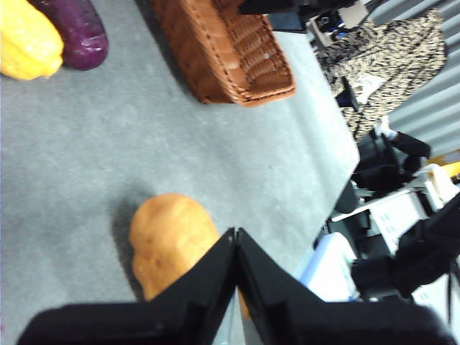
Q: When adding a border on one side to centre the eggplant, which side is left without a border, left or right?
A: right
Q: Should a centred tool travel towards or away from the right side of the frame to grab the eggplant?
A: away from
